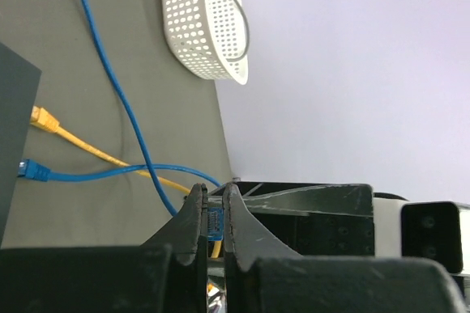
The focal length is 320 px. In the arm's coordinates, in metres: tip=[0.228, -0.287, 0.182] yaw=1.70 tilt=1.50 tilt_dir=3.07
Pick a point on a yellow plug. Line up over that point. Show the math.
Yellow plug: at (42, 118)
Going straight down, the gripper lands at: (1, 219)
Error right in the picture ~ 0.010 m
Error up in the picture ~ 0.084 m
Picture right, in the arm's axes = (cos(yaw), sin(yaw)) = (cos(1.70), sin(1.70)) = (-0.129, 0.992)
Picture up, in the arm's axes = (-sin(yaw), cos(yaw)) = (-0.992, -0.129)
Move = error right * picture right + error up * picture up = 0.010 * (-0.129, 0.992) + 0.084 * (-0.992, -0.129) = (-0.085, -0.001) m
Target = tip + move = (0.228, -0.287) + (-0.085, -0.001) = (0.143, -0.288) m
Distance to move = sqrt((-0.085)**2 + (-0.001)**2) = 0.085 m
Lined up to begin with (within 0.02 m)? 0.085 >= 0.02, so no
